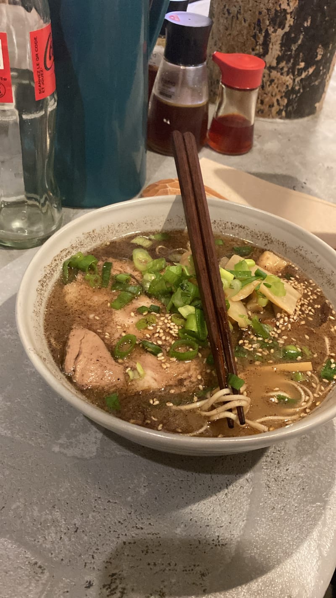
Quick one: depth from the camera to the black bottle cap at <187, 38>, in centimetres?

53.7 centimetres

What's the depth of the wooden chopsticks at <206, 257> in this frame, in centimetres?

39.3 centimetres

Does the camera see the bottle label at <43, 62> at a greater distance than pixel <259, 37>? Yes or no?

no

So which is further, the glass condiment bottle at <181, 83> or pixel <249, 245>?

the glass condiment bottle at <181, 83>

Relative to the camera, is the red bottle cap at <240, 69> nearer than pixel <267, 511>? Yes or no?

no

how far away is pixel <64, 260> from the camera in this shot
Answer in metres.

0.406 metres

